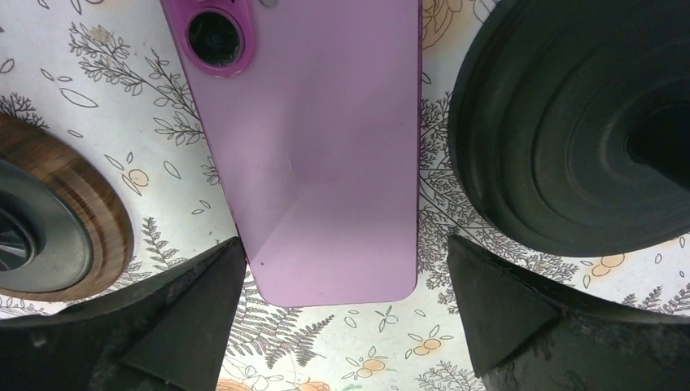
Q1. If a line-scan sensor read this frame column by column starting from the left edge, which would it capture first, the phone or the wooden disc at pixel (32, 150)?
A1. The wooden disc.

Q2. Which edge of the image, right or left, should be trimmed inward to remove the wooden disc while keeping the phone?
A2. Left.

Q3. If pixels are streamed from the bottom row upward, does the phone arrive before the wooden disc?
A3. No.

